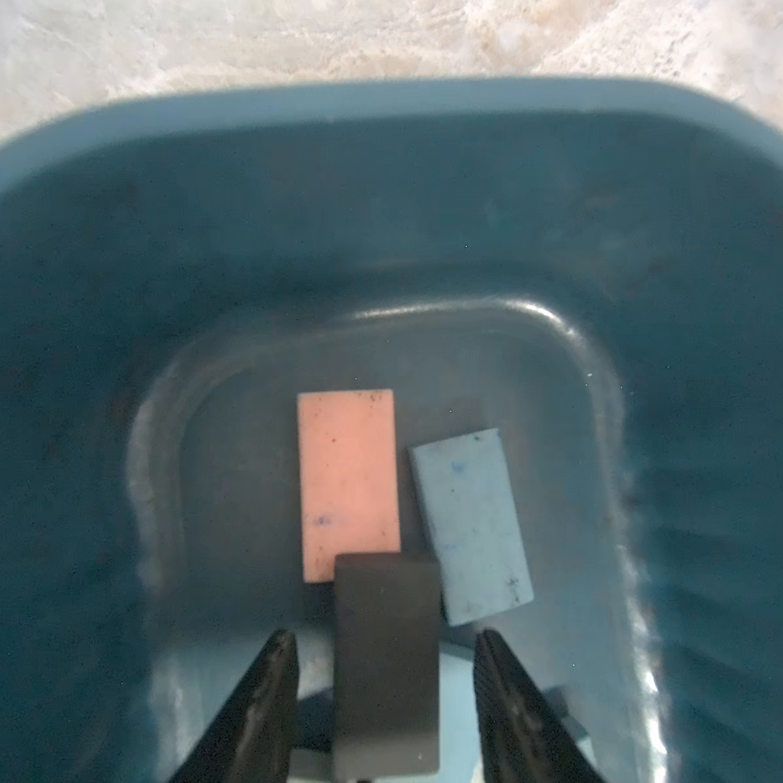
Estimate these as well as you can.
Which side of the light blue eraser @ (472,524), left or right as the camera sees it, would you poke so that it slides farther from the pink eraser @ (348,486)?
Left.

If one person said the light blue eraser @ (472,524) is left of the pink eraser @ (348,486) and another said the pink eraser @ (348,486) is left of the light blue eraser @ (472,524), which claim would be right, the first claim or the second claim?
The second claim.

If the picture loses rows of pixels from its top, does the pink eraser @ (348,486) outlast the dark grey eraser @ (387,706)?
No.

